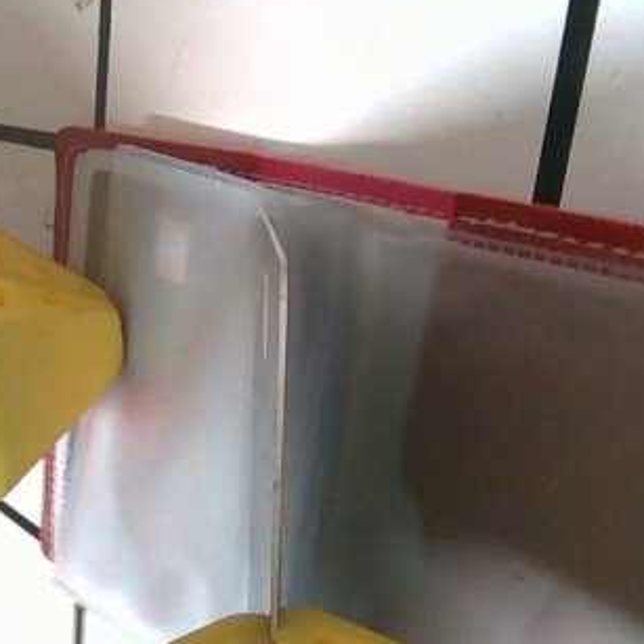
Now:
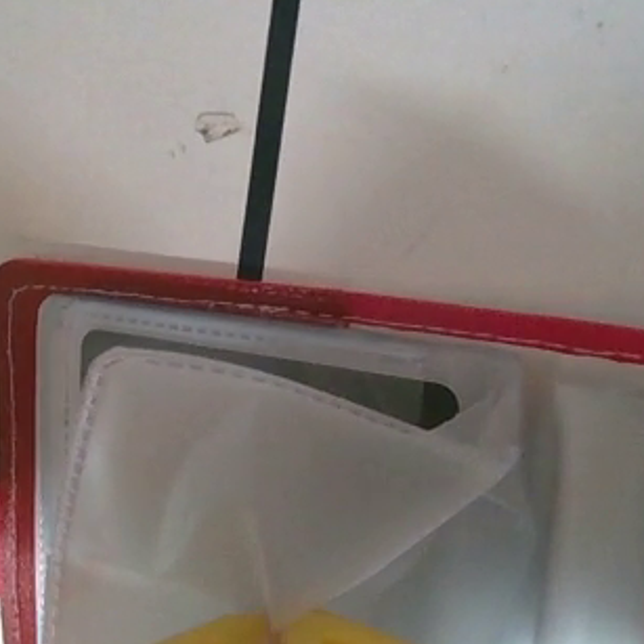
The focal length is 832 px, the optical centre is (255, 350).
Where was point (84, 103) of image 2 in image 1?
out of view
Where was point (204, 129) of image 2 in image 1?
[79, 1]
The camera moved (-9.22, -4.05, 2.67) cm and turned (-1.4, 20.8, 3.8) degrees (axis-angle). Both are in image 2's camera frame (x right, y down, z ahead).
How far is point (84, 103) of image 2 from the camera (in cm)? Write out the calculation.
In image 1: out of view, so can't triangulate
Depth by eye ≈ 12.5 cm
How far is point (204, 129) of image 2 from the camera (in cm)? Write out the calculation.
In image 1: (79, 1)
Lens distortion: small
Corrected for the turn = (79, 1) rotated by (1.4, -20.8, -3.8) degrees = (-315, -60)
Shift in x = -315 − 204 = -519 px
Pixels from centre = -315 − 255 = -570 px
Depth = (focal length × move right − pixels from centre × move ahead) / shift = (832 × (-9.22) − (-570) × 2.67) / (-519) = (-7671.04 − (-1521.9)) / (-519) = -6149.14 / (-519) = 11.8 cm
